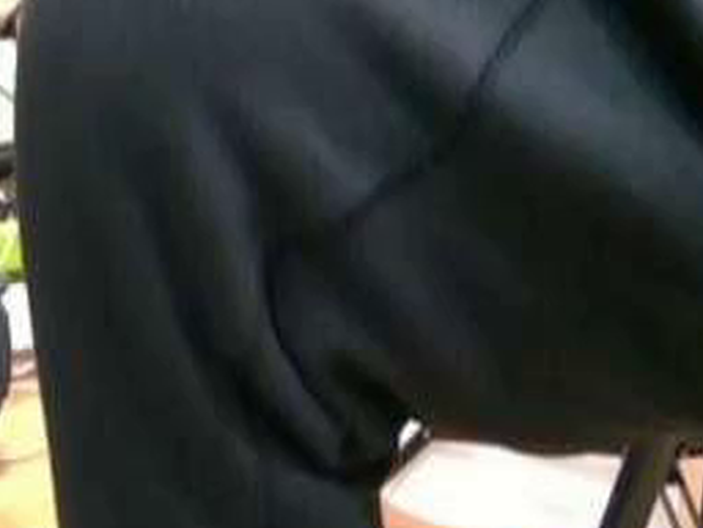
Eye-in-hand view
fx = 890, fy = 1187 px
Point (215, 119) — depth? 293 mm
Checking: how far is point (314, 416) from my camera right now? 330 mm
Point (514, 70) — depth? 299 mm
